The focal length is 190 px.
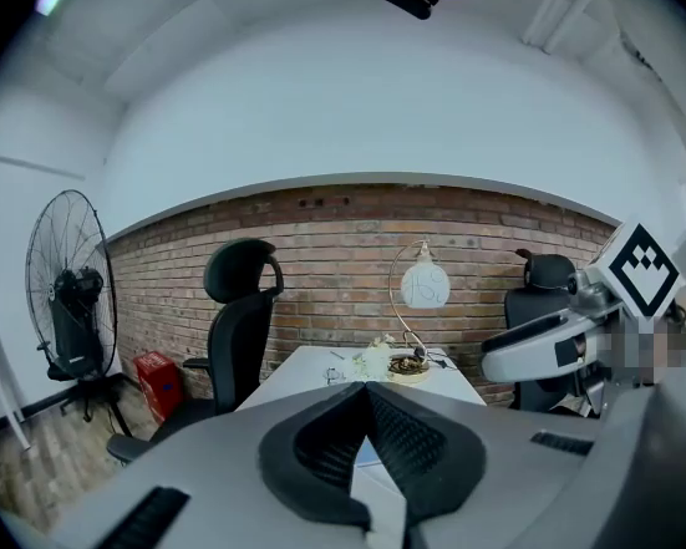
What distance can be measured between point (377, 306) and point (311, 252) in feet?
1.209

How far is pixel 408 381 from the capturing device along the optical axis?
0.457 m

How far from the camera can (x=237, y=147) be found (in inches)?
29.14

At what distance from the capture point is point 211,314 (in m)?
0.922

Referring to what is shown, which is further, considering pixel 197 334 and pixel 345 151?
pixel 197 334

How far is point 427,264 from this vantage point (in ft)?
1.494

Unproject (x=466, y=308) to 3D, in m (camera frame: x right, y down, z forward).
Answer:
(0.529, 0.139, 0.696)

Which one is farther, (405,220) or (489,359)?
(405,220)

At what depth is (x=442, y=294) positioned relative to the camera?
42.3 cm

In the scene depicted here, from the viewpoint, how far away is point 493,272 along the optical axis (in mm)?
675

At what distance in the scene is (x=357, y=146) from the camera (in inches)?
25.23

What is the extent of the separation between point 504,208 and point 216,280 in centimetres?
111.0

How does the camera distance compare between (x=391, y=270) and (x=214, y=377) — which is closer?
(x=214, y=377)

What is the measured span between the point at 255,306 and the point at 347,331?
44.4cm

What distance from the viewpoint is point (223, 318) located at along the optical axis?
0.328 meters

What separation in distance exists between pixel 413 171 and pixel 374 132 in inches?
8.70

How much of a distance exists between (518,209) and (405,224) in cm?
57.7

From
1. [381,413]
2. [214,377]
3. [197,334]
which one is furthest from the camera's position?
[197,334]

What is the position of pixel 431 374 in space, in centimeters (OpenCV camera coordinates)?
(26.9, 30.8, 49.0)

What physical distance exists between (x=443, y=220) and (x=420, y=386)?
2.131 ft

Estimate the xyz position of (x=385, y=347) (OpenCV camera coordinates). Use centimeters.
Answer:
(11.3, 20.1, 47.7)

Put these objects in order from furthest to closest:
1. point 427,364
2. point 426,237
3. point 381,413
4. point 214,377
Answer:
point 426,237
point 427,364
point 214,377
point 381,413

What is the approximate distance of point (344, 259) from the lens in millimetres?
792
